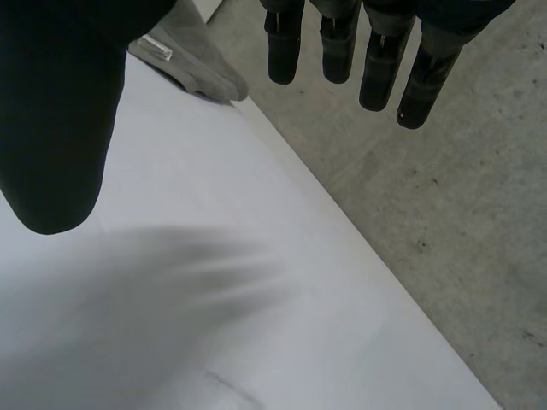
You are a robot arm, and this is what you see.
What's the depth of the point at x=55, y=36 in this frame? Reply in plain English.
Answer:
The point at x=55, y=36 has a depth from the camera of 6.2 centimetres.
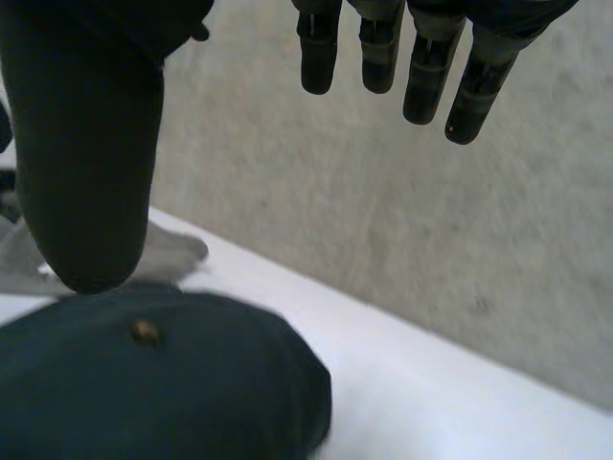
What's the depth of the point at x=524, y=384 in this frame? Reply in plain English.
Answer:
The point at x=524, y=384 has a depth from the camera of 50.8 centimetres.
